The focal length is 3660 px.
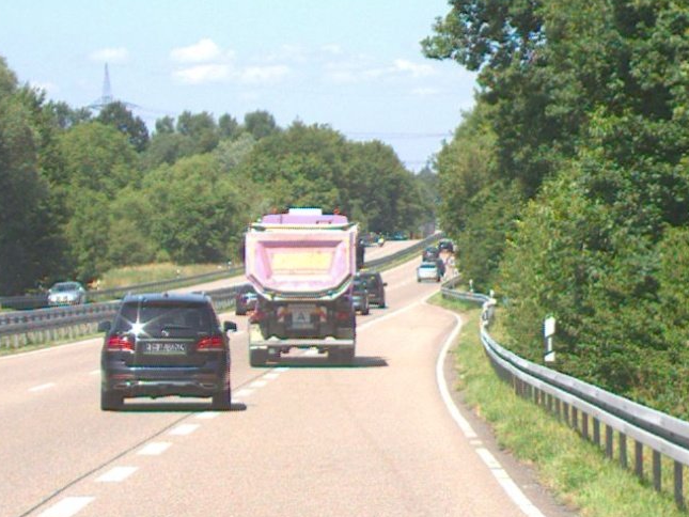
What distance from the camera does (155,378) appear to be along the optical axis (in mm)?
52563

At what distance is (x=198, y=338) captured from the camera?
52.5 meters

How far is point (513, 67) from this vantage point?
78.2 m

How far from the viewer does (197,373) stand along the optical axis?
173 ft

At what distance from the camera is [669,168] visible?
5328 centimetres

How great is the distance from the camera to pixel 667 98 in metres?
55.1

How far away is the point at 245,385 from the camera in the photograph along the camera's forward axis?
5322 cm
